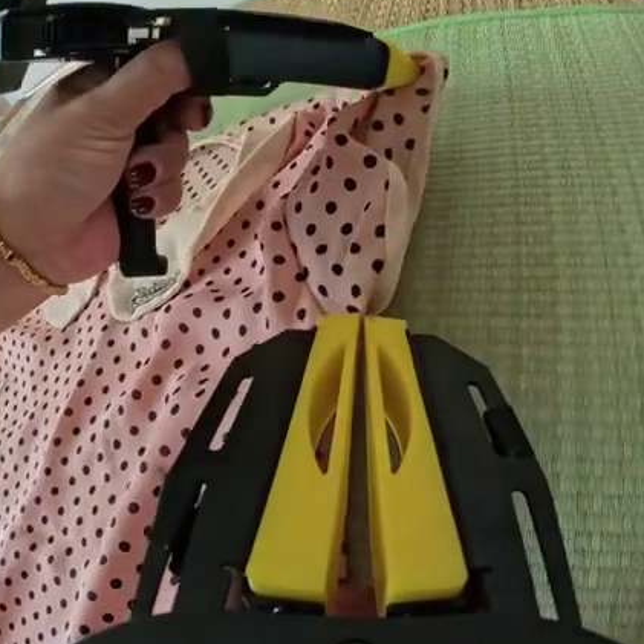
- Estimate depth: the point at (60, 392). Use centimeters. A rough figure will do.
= 30
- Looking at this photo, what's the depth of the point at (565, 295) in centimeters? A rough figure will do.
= 19
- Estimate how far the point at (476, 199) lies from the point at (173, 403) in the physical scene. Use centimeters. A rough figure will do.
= 22
